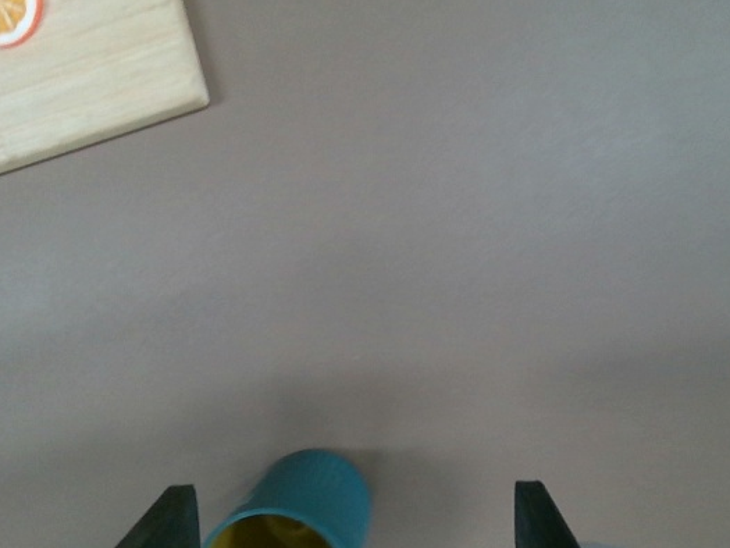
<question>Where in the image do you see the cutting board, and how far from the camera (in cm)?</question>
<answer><56, 73>, 35.5 centimetres</answer>
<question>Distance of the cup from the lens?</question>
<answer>33.7 centimetres</answer>
